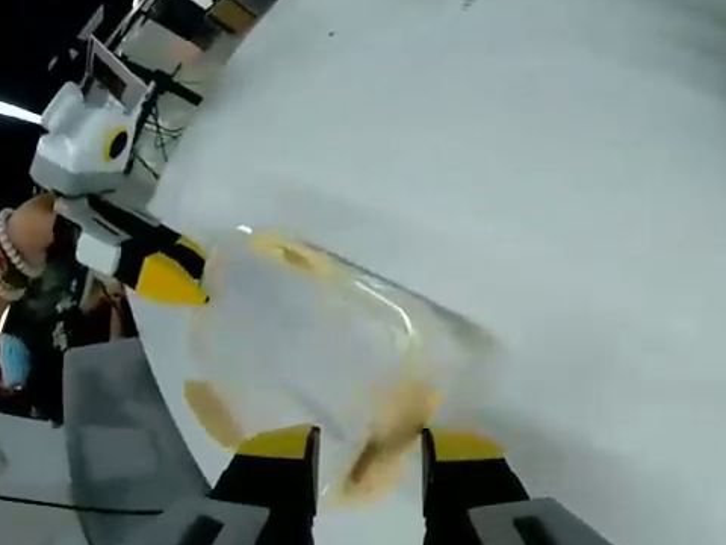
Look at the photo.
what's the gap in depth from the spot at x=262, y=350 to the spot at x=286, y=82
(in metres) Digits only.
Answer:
0.128
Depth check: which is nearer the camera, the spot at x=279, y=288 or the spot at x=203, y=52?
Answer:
spot at x=279, y=288
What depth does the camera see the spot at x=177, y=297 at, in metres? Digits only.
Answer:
0.175
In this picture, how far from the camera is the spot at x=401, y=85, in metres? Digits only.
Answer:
0.257
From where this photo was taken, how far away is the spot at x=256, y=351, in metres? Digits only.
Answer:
0.273
